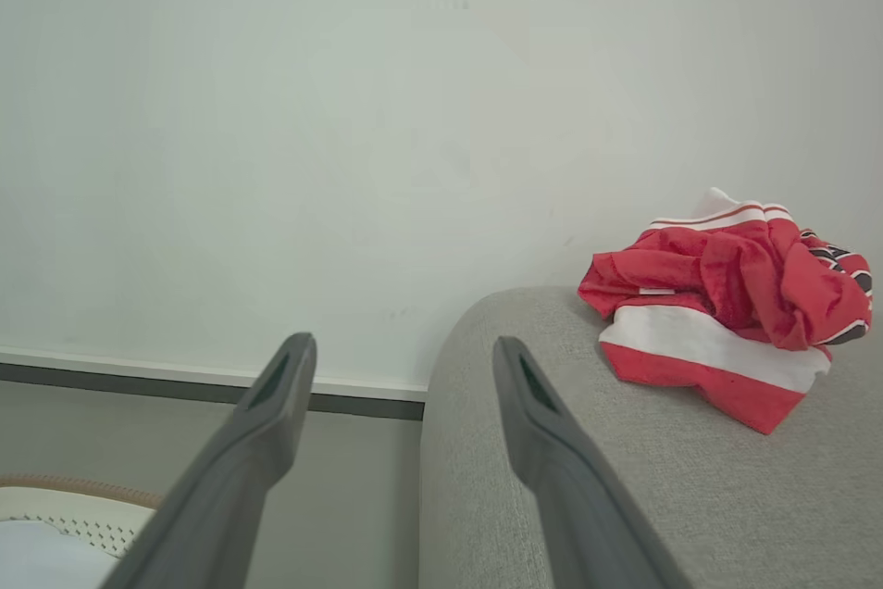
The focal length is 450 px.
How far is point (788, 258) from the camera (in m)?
0.269
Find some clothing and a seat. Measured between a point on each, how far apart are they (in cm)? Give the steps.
Clothing: at (722, 307), depth ≈ 30.0 cm
Seat: at (789, 506), depth ≈ 23.5 cm
Difference across the image ≈ 11.0 cm
Depth difference = 30.0 - 23.5 = 6.5 cm
Straight-line distance = √(difference across the image² + depth difference²) = √(11.0² + 6.5²) = 12.8 cm
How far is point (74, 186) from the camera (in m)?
0.589
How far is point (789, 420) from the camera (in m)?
0.286
